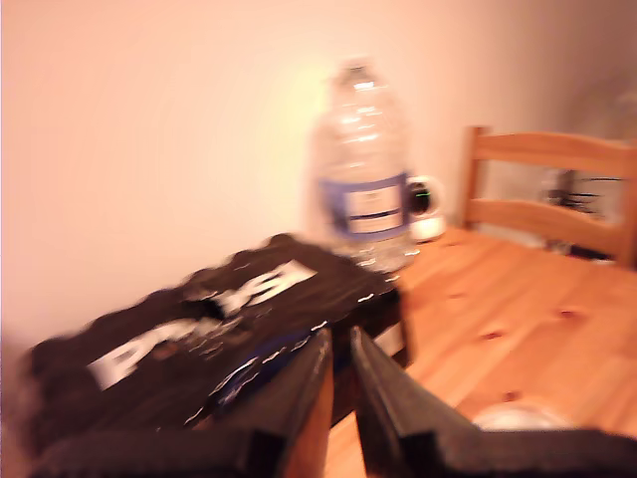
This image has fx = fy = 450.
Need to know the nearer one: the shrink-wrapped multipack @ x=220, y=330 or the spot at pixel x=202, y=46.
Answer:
The shrink-wrapped multipack @ x=220, y=330 is nearer.
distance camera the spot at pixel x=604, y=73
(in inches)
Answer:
It's about 59.7 in away.
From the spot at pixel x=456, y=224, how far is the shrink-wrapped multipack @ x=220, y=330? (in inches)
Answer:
Close to 28.9 in.
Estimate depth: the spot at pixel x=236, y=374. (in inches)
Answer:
Roughly 16.7 in from the viewpoint.
